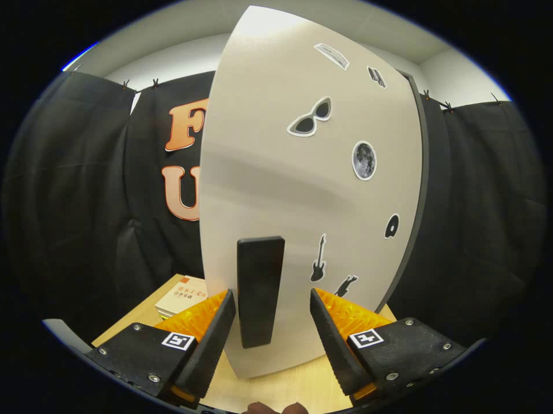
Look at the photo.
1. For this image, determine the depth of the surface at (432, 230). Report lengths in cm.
70
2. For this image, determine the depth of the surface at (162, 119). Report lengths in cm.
72
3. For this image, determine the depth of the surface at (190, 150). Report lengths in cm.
72
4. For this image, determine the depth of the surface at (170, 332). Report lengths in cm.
6
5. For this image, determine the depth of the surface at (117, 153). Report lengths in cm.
68
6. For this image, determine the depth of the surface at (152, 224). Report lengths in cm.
80
